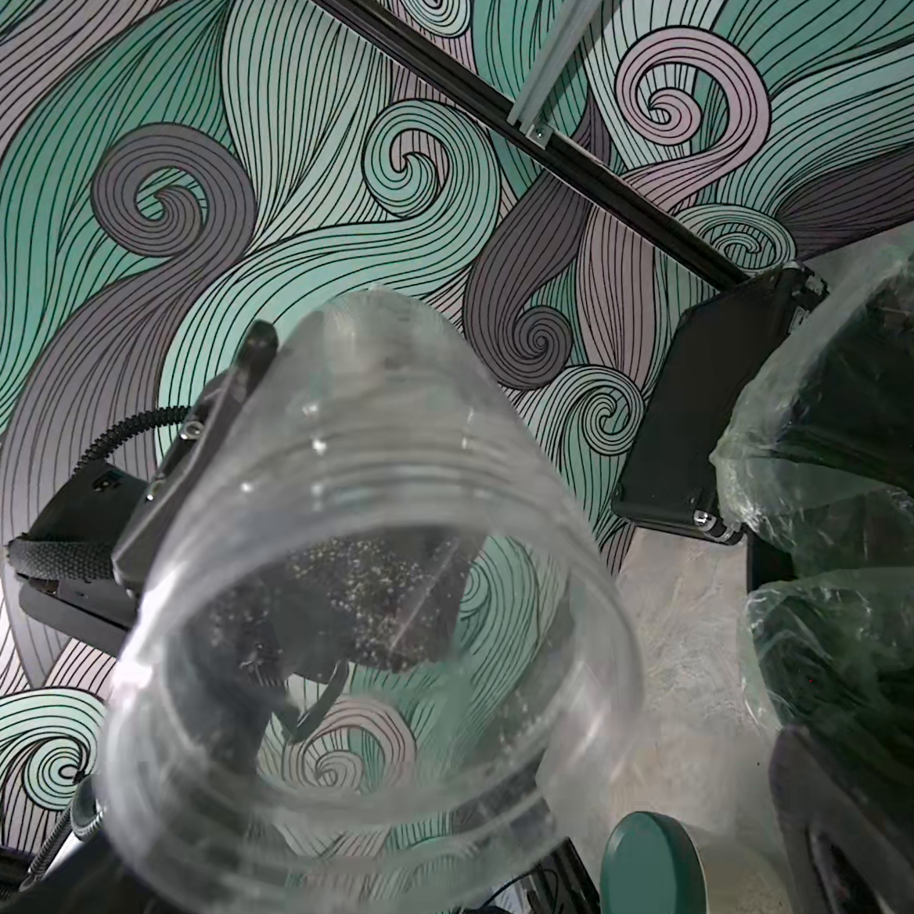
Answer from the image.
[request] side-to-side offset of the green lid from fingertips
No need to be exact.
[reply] Maybe 10 cm right.
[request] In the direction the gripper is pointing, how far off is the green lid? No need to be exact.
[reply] Approximately 13 cm.
